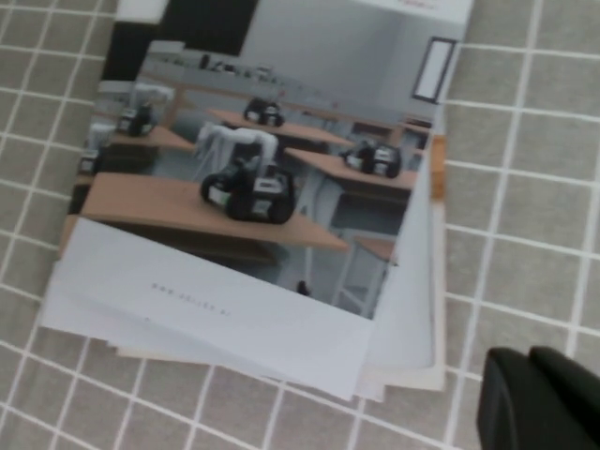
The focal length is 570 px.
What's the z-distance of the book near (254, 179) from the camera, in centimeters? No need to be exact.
37 centimeters.
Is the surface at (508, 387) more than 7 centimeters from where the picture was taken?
Yes.
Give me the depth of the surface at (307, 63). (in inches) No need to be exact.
15 inches.
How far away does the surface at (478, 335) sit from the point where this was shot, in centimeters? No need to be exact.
32 centimeters.
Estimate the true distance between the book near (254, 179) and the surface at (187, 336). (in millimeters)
108 millimeters.
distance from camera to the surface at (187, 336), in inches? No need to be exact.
14 inches.
